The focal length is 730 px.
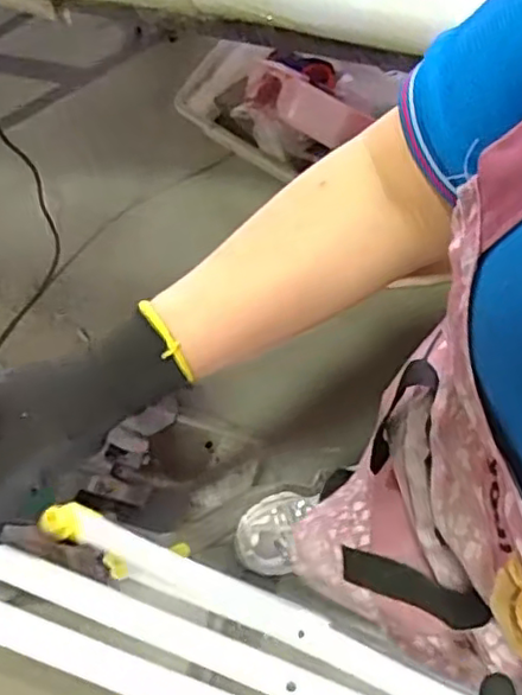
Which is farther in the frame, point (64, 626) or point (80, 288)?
point (80, 288)

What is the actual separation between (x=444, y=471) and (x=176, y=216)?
1.402 meters

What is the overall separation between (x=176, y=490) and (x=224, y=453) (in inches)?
4.18

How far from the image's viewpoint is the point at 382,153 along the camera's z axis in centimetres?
37.5

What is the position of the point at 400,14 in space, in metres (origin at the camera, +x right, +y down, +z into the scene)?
(0.139, -0.332, 0.692)

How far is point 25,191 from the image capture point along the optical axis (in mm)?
1762

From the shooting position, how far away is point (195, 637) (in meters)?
0.386

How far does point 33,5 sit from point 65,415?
652mm

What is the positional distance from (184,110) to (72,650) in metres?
1.556

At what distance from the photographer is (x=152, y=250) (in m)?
1.722

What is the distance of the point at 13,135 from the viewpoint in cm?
181.1

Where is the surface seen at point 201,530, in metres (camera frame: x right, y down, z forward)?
(-0.097, 0.312, 1.300)

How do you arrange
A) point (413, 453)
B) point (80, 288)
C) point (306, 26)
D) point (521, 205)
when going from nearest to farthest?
point (521, 205) < point (413, 453) < point (306, 26) < point (80, 288)

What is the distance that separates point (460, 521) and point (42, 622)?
21.1 cm

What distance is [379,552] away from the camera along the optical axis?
68.9cm

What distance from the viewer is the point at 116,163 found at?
6.197ft

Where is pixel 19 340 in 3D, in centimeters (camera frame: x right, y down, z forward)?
(-52.1, -1.9, 168.0)

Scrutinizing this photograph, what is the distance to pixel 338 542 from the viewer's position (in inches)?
29.83

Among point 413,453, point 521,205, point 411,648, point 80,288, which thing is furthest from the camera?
point 80,288

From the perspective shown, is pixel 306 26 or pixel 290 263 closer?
pixel 290 263

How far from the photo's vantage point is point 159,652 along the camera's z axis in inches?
14.60

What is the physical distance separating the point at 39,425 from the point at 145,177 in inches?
59.37

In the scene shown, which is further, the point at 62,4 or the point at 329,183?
the point at 62,4
